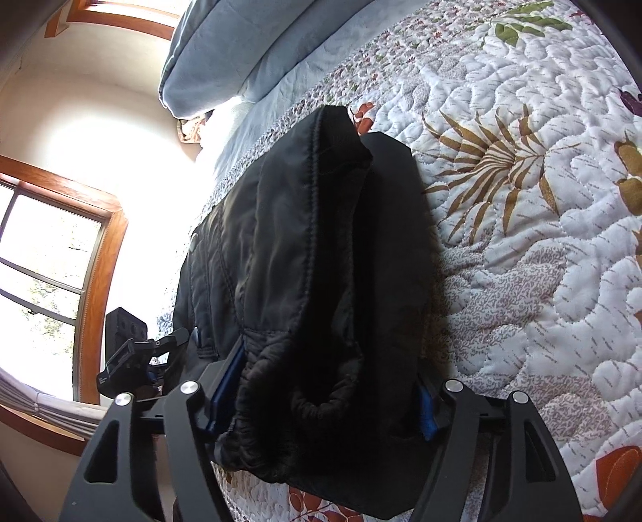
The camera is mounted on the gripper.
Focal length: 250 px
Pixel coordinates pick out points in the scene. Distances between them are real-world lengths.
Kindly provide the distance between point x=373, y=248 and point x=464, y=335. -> 5.7 centimetres
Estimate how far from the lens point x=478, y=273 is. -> 9.5 centimetres
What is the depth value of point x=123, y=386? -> 20.6 centimetres
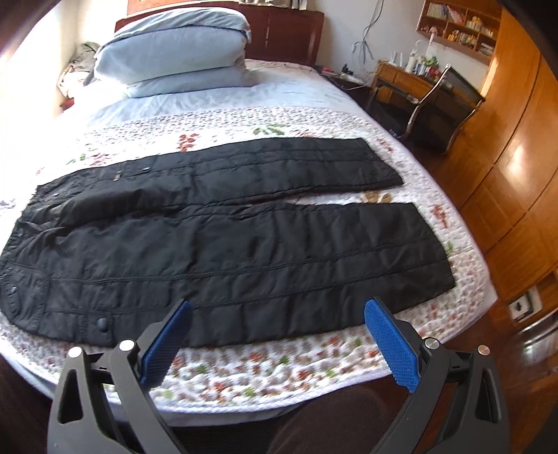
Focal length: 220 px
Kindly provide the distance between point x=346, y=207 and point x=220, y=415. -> 34.8 centimetres
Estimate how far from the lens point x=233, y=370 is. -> 19.9 centimetres
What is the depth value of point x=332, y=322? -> 23.6 centimetres
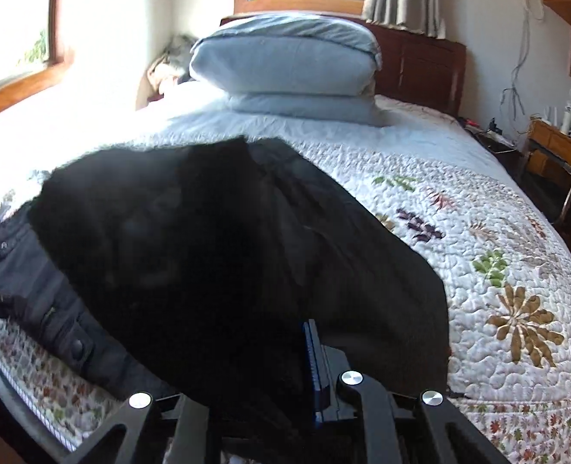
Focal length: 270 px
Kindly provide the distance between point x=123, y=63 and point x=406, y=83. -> 190.2 centimetres
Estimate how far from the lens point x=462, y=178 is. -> 50.4 centimetres
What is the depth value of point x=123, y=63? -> 134.0 centimetres
